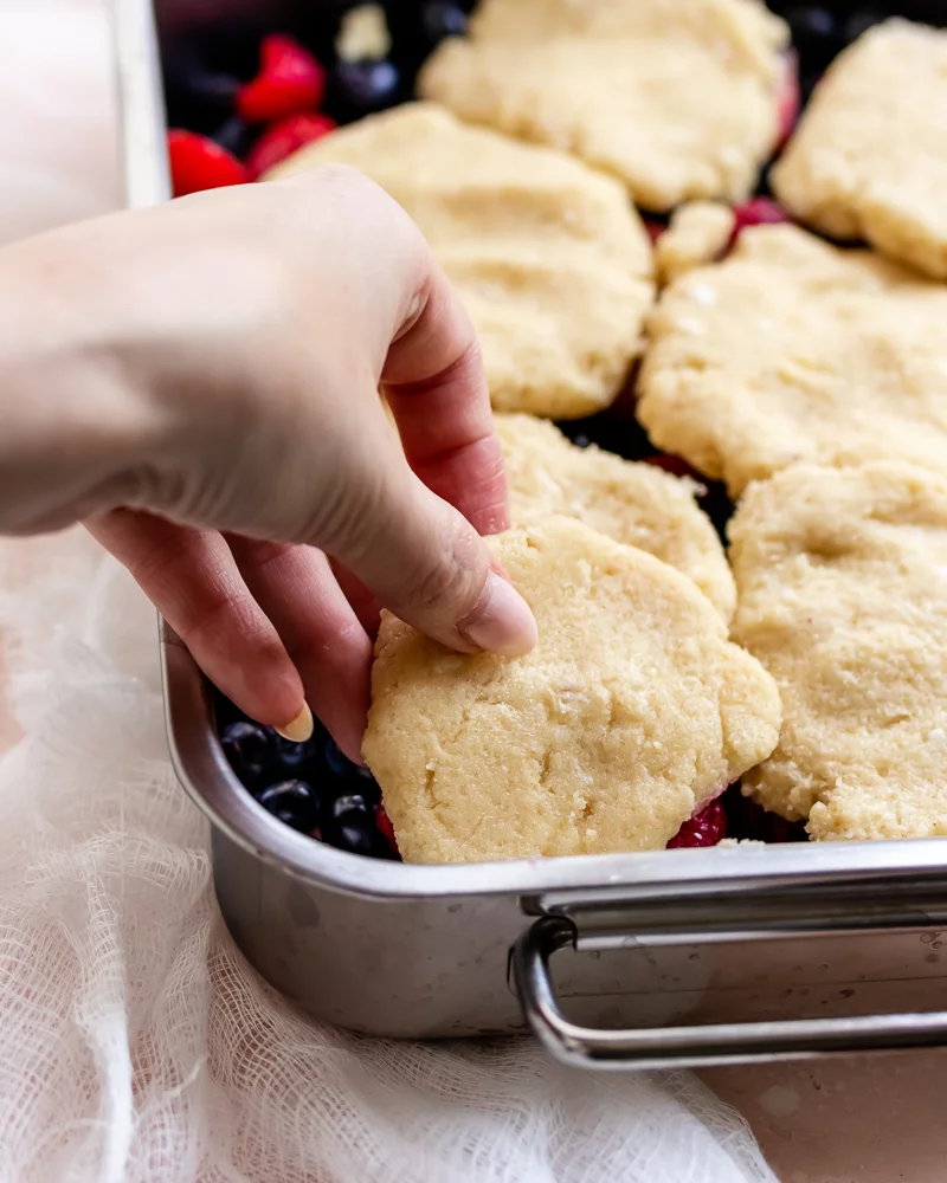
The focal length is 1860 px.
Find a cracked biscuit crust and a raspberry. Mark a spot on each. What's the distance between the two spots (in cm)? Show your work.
Cracked biscuit crust: pixel (566, 712), depth ≈ 29.2 cm
Raspberry: pixel (282, 82), depth ≈ 43.2 cm
Offset in the image plane ≈ 14.9 cm
Depth offset = 43.2 - 29.2 = 14.0 cm
Distance = √(offset in the image plane² + depth offset²) = √(14.9² + 14.0²) = 20.4 cm
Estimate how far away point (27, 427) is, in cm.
21.6
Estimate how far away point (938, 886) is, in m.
0.279
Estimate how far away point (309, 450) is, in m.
0.238
